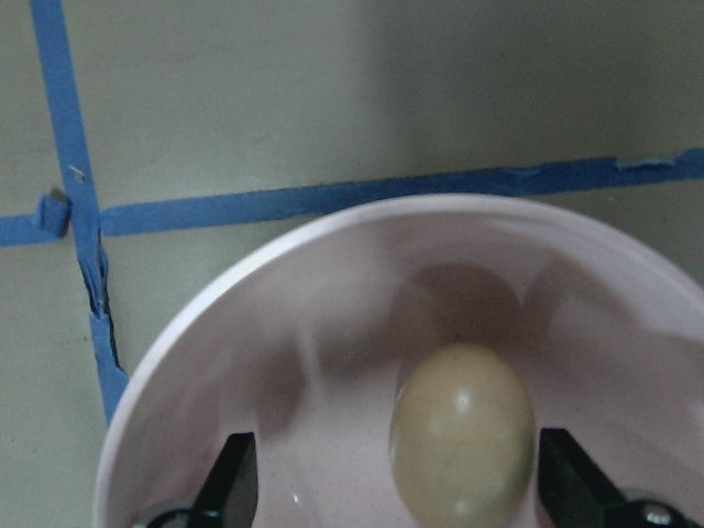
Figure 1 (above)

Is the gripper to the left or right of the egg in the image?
left

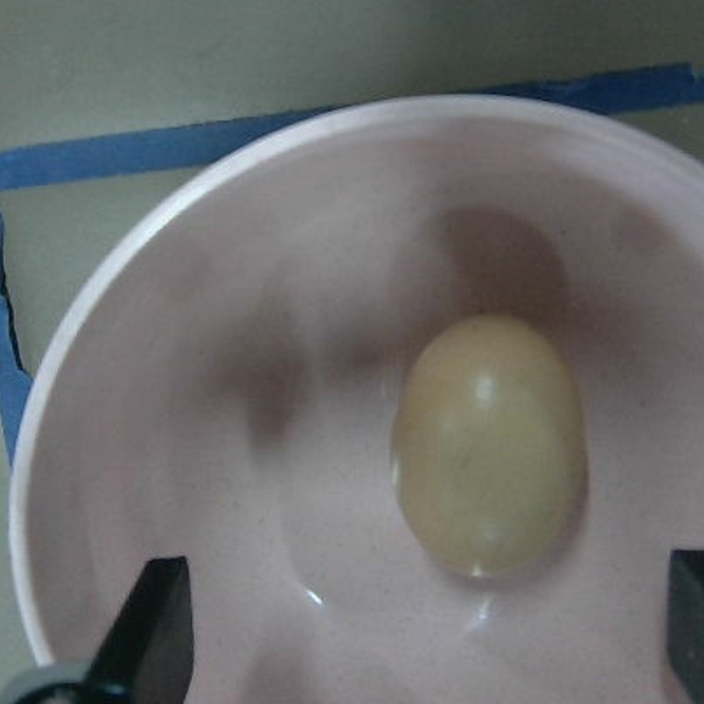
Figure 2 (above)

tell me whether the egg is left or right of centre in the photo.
right

